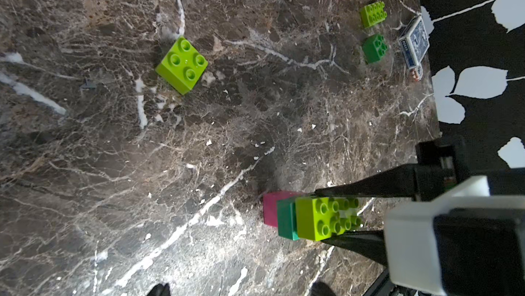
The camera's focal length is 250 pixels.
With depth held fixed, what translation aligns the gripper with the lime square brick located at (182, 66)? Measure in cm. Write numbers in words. four centimetres to the left / six centimetres up
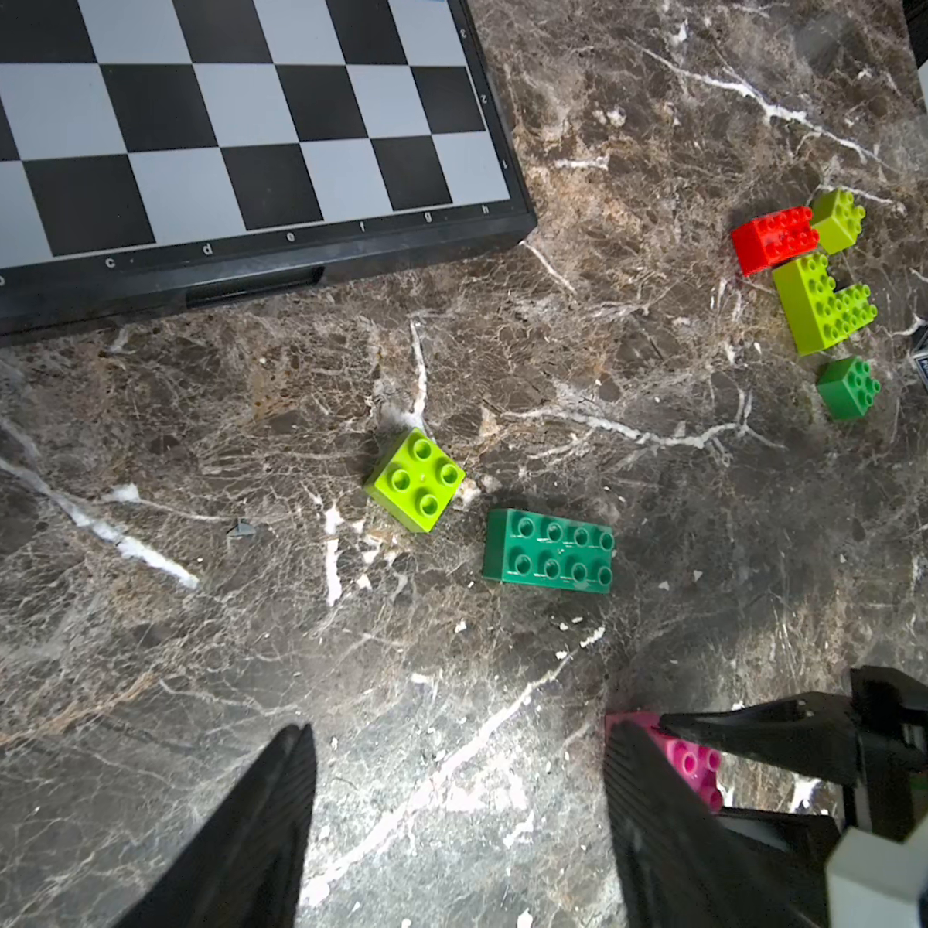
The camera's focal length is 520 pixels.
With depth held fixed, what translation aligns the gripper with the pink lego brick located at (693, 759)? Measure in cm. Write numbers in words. eleven centimetres to the right / fourteen centimetres down
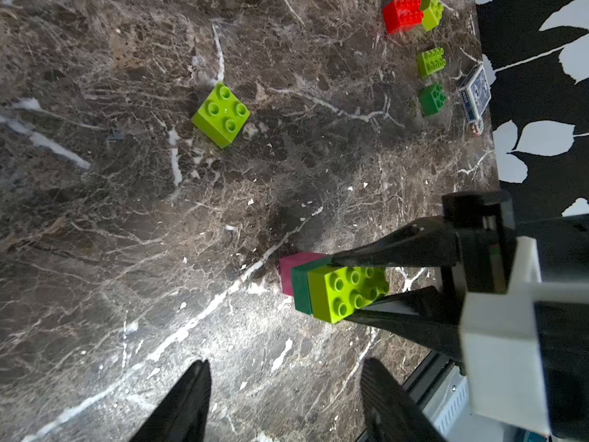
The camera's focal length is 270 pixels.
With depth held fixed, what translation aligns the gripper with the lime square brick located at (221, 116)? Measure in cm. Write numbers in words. five centimetres to the left / six centimetres up
